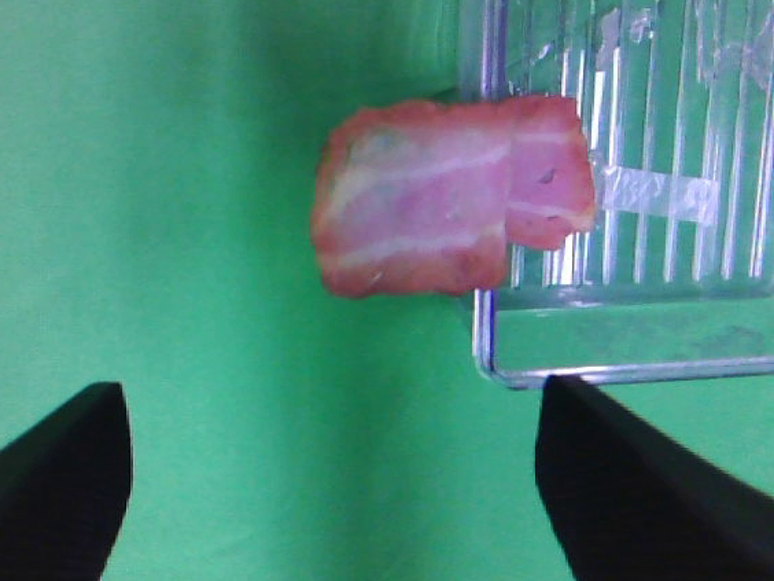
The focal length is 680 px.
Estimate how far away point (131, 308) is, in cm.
21.7
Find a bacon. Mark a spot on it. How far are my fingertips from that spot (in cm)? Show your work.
Where the fingertips would meet: at (331, 426), depth ≈ 12.1 cm
Bacon: at (427, 186), depth ≈ 15.3 cm
Ahead = object depth − fingertip depth = 15.3 − 12.1 = 3.2 cm
Right of the fingertips ≈ 2.2 cm
Down from the fingertips ≈ -4.6 cm
Distance = √(ahead² + right² + down²) = √(3.2² + 2.2² + (-4.6)²) = 6.0 cm
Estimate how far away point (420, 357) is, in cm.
23.3
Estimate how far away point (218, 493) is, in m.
0.23
